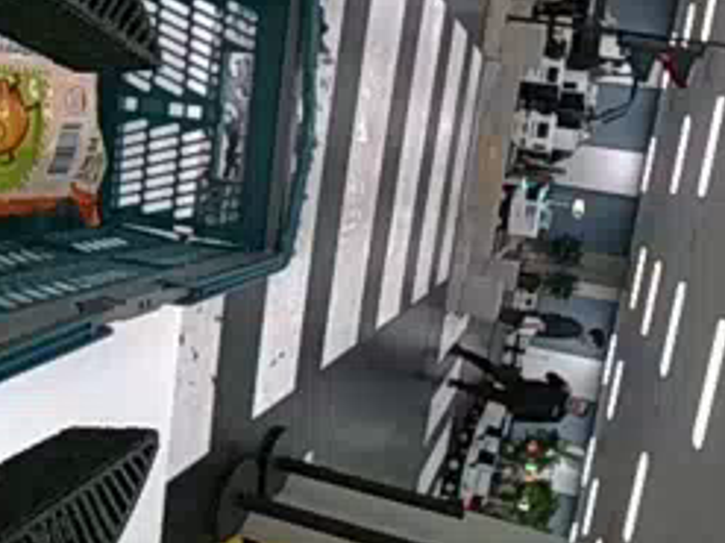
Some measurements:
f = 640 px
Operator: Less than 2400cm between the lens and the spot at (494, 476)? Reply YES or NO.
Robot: YES
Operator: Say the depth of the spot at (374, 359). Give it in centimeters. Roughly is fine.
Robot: 438cm
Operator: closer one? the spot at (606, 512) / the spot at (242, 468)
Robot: The spot at (242, 468)
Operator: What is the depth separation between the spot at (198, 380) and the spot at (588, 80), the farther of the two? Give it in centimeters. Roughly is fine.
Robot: 740cm
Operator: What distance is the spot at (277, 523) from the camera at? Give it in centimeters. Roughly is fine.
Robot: 273cm
